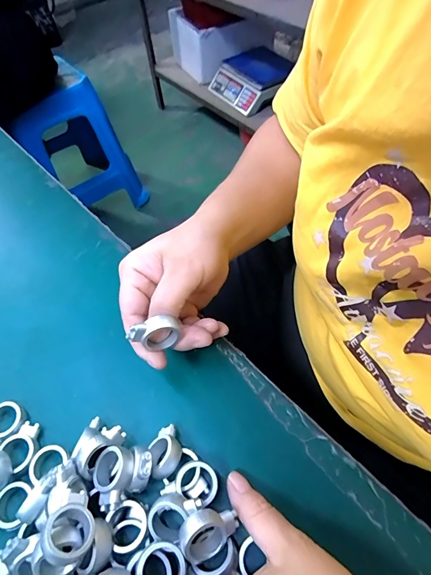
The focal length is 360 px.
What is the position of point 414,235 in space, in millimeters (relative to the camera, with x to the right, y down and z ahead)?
(102, -27, 184)

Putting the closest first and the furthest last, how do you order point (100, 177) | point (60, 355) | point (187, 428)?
point (187, 428) < point (60, 355) < point (100, 177)

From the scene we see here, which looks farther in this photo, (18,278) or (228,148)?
(228,148)

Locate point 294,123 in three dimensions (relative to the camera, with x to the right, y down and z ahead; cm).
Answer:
(6.8, -14.1, 30.6)

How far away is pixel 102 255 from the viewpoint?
0.36 metres

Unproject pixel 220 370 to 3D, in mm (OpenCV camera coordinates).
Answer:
(4, 65, 279)

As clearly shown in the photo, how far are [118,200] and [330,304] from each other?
1278 millimetres

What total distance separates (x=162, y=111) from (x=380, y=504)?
76.36 inches

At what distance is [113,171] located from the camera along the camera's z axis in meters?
1.33

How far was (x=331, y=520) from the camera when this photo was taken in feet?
0.70

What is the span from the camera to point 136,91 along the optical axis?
1.89 m

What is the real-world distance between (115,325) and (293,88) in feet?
0.82

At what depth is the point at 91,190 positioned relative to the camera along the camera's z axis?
4.251 ft

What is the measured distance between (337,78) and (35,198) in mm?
358

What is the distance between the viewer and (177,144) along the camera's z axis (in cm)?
171.4

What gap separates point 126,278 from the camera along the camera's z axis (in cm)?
25.2

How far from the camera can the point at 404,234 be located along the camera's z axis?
190mm

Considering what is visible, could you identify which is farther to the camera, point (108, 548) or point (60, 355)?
point (60, 355)

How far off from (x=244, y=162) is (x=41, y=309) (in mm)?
234

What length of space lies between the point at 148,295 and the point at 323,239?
12.7 centimetres

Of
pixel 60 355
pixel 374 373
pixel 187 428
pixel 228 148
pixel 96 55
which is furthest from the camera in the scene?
pixel 96 55

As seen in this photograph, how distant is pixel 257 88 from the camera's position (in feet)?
4.46

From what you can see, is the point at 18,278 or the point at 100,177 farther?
the point at 100,177
